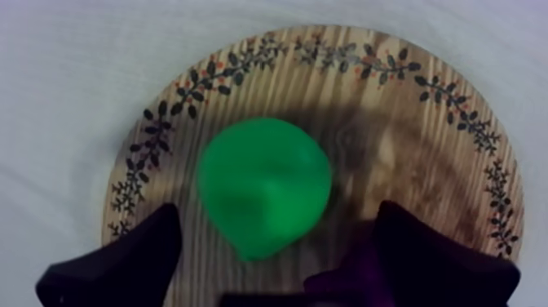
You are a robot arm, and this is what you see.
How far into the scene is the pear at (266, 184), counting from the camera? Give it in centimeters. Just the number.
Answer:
14.4
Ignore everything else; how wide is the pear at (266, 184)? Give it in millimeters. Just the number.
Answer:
67
